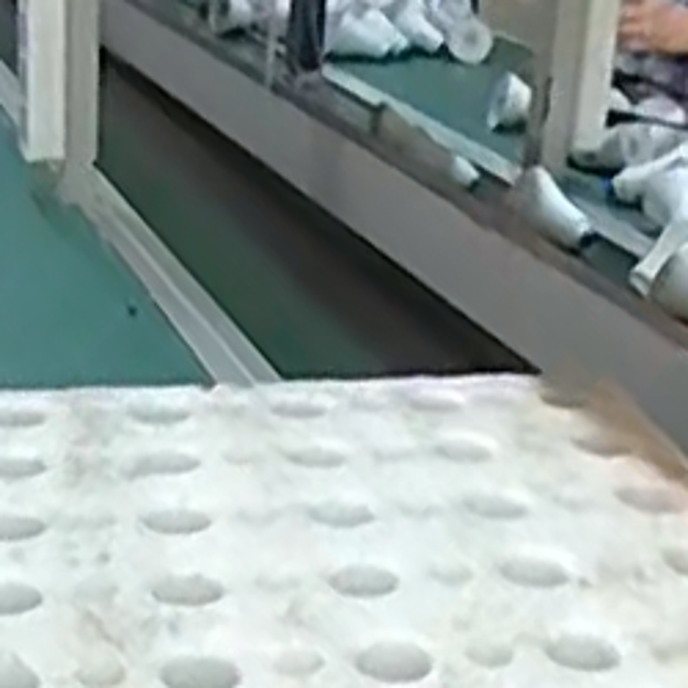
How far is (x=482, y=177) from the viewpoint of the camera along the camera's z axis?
163.7 cm

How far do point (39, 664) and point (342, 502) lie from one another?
181 mm

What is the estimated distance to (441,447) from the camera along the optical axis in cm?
76.6

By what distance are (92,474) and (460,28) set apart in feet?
5.802

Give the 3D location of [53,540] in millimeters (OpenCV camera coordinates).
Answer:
(-120, 81, 653)

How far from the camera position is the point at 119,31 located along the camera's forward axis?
56.68 inches

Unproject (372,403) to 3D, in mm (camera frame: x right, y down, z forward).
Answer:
(15, 30, 805)

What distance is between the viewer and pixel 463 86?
2.350 m

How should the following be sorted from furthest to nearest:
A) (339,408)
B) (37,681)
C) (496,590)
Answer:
(339,408) → (496,590) → (37,681)

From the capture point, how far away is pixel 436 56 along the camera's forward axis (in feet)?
7.697

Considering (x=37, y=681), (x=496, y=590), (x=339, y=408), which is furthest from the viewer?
(x=339, y=408)

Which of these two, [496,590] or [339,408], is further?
[339,408]

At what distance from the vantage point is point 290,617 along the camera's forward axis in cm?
60.4

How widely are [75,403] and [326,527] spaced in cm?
18.4

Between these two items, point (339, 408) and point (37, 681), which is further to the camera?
point (339, 408)

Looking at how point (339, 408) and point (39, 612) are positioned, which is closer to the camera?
point (39, 612)

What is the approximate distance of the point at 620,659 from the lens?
0.583 meters

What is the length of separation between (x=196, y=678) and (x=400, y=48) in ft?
6.133

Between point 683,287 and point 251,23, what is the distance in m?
1.425

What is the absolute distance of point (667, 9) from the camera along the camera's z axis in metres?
2.214

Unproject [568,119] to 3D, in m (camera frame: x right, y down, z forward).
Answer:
(0.234, -0.234, 1.651)

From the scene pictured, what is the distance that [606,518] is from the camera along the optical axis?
2.286 feet

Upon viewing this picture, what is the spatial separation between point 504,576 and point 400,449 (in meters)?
0.129
